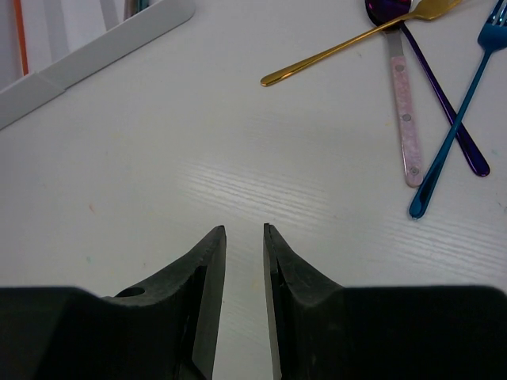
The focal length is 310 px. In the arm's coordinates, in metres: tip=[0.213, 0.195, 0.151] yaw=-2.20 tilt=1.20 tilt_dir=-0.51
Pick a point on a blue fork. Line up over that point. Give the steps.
Blue fork: pixel (492, 39)
Spot straight below the gripper: (296, 257)
Offset right in the image ≈ 0.177 m
Offset up in the image ≈ 0.172 m
Image right, in the arm's axes = (cos(yaw), sin(yaw)) = (cos(-2.20), sin(-2.20)) = (-0.589, -0.808)
Image up, in the arm's axes = (-sin(yaw), cos(yaw)) = (0.808, -0.589)
Move = offset right · image right + offset up · image up = 0.177 · (-0.589, -0.808) + 0.172 · (0.808, -0.589) = (0.035, -0.244) m
New position = tip + move = (0.213, 0.195) + (0.035, -0.244) = (0.248, -0.049) m
Distance to move = √(0.035² + (-0.244)²) = 0.246 m
Already lined up (within 0.02 m)? 0.246 ≥ 0.02, so no
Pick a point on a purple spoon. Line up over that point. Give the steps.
Purple spoon: pixel (383, 11)
Spot straight below the gripper: (296, 257)
Offset right in the image ≈ 0.097 m
Offset up in the image ≈ 0.217 m
Image right, in the arm's axes = (cos(yaw), sin(yaw)) = (cos(-2.20), sin(-2.20)) = (-0.589, -0.808)
Image up, in the arm's axes = (-sin(yaw), cos(yaw)) = (0.808, -0.589)
Move = offset right · image right + offset up · image up = 0.097 · (-0.589, -0.808) + 0.217 · (0.808, -0.589) = (0.118, -0.206) m
New position = tip + move = (0.213, 0.195) + (0.118, -0.206) = (0.331, -0.011) m
Distance to move = √(0.118² + (-0.206)²) = 0.237 m
Already lined up (within 0.02 m)? 0.237 ≥ 0.02, so no
